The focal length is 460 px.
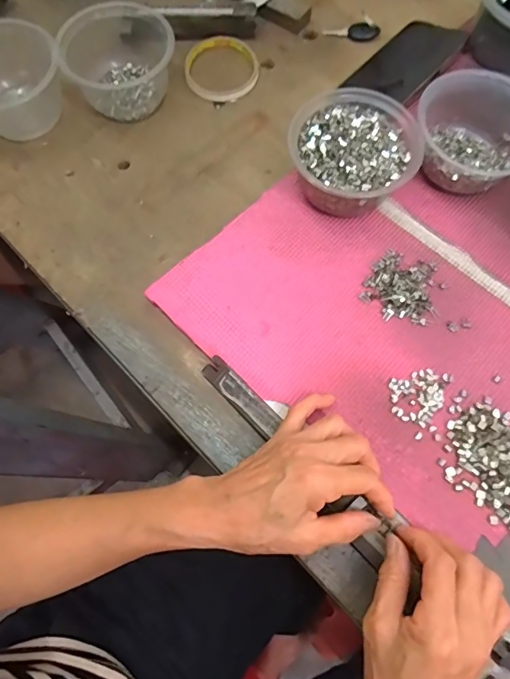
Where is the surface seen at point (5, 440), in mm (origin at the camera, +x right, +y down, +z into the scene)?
(-327, 132, 602)

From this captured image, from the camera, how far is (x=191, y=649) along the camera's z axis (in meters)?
0.483

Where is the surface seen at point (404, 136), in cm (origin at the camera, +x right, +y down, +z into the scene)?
(13.4, -18.2, 42.2)

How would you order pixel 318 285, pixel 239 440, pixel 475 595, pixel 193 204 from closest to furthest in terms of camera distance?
pixel 475 595
pixel 239 440
pixel 318 285
pixel 193 204

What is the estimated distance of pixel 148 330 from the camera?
0.423m

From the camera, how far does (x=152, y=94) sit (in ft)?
1.661

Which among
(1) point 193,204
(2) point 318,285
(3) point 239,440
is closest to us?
(3) point 239,440

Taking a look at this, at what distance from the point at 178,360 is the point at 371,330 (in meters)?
0.172

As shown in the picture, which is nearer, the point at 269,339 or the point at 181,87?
the point at 269,339

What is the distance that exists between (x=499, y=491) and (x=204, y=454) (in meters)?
0.234

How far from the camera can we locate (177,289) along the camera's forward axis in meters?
0.420

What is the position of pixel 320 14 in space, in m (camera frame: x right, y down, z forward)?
(0.077, -0.383, 0.556)

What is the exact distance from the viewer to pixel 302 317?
1.366 ft

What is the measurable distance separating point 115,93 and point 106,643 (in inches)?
21.93

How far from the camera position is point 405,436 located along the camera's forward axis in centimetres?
37.9

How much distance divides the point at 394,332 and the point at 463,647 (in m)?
0.233

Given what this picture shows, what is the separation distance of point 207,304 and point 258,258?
0.217 ft

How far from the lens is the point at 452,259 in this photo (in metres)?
0.437

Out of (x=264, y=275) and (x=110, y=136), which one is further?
(x=110, y=136)

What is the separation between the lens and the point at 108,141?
0.497 m

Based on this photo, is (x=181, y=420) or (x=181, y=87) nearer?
(x=181, y=420)

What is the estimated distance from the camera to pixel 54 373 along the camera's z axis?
1146 mm

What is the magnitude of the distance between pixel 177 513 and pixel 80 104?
43.9 cm
